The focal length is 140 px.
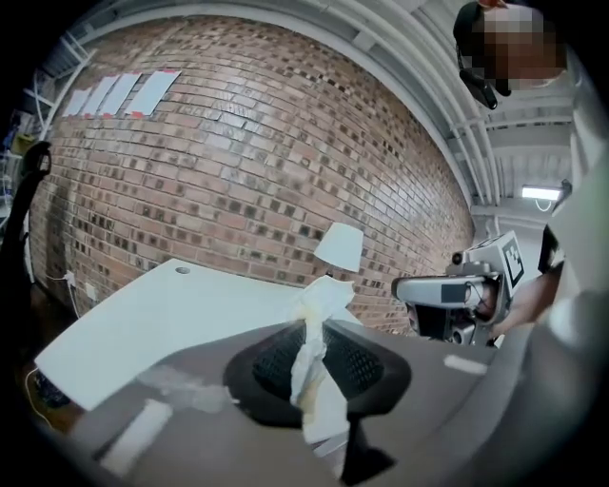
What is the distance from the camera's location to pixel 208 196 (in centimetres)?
48.6

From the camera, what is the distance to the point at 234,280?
0.562 metres

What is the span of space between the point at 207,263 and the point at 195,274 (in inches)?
2.88

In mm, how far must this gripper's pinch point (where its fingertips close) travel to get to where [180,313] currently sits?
370

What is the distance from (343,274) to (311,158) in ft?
2.040

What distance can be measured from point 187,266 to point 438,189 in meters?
1.962

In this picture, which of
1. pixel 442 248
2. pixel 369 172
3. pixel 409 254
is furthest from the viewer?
pixel 442 248

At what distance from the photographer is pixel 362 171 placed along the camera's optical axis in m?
0.715

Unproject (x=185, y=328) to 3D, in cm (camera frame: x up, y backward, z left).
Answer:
(-17.5, -23.3, 27.0)

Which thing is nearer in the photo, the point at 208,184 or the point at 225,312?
the point at 225,312

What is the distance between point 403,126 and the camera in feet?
2.570

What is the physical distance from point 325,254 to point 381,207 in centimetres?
53.0

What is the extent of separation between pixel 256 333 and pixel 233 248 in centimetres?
55.5

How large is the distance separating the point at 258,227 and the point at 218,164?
0.313 meters

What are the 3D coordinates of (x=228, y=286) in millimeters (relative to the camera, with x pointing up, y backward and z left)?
(-145, -495, 302)

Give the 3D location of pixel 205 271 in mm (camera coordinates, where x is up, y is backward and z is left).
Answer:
(-97, -524, 434)

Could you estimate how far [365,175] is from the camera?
2.392 ft

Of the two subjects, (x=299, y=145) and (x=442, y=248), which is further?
(x=442, y=248)

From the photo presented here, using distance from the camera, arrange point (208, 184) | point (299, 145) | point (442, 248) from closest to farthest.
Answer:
1. point (208, 184)
2. point (299, 145)
3. point (442, 248)

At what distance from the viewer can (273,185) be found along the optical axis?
0.572 meters

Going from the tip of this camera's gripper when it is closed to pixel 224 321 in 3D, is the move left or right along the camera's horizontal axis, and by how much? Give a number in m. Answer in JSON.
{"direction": "left", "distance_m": 0.226}

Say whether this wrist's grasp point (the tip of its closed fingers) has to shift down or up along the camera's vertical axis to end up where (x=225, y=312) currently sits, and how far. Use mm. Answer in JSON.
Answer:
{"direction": "down", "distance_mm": 125}

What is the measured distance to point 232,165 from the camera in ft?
1.624

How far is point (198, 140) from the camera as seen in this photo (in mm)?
418

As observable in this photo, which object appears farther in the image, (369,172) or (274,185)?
(369,172)

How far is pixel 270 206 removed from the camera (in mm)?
586

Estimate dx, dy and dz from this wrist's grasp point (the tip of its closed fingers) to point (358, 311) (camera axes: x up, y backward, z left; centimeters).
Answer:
(-37.2, -78.7, -32.5)
